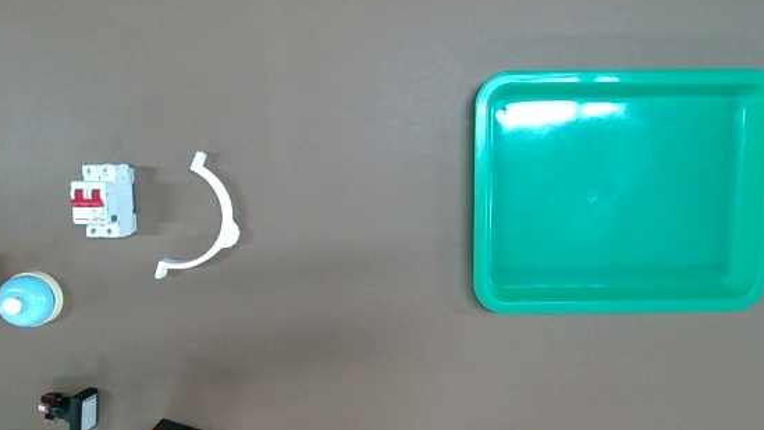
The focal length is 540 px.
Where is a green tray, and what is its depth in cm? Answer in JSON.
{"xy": [626, 184], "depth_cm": 60.8}
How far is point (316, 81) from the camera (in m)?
0.593
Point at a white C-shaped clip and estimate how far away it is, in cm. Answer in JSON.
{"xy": [227, 237], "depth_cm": 60.3}
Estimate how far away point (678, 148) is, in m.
0.601
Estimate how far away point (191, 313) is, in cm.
63.5
